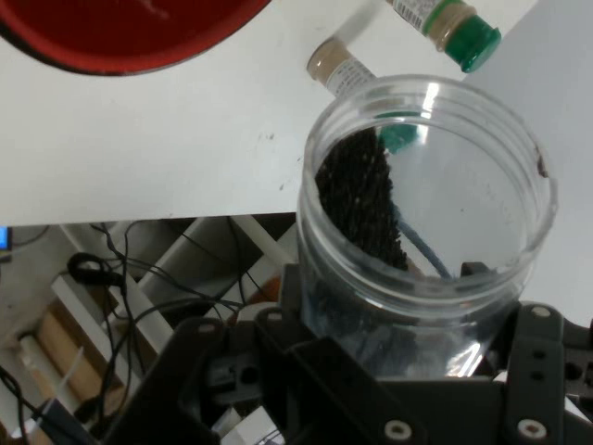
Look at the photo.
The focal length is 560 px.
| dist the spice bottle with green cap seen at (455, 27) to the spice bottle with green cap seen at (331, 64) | 4in |
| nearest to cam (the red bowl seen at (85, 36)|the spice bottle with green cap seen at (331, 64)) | The red bowl |
